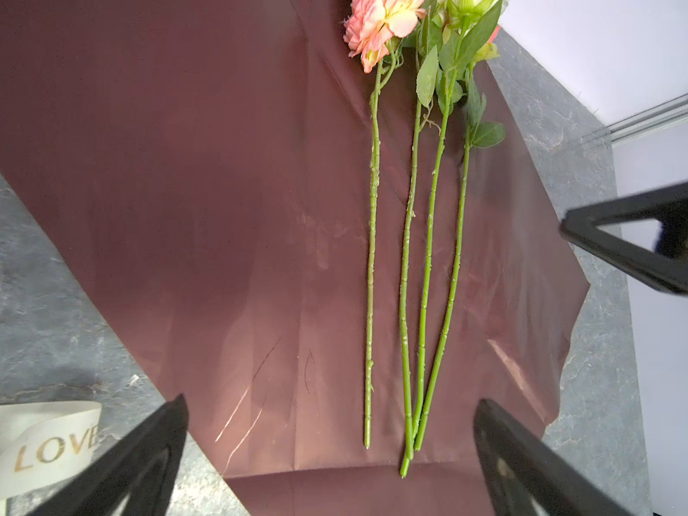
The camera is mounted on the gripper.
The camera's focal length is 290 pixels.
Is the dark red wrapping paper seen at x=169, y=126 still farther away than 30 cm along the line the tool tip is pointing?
Nope
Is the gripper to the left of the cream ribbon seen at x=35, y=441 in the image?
Nope
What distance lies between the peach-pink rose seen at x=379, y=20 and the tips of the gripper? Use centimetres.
29.6 cm
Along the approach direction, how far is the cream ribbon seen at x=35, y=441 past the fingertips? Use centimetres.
2.2 cm
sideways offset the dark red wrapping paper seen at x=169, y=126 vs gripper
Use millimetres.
106 mm left
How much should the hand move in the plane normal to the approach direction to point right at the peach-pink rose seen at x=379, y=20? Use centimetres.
5.4 cm right, 14.5 cm up
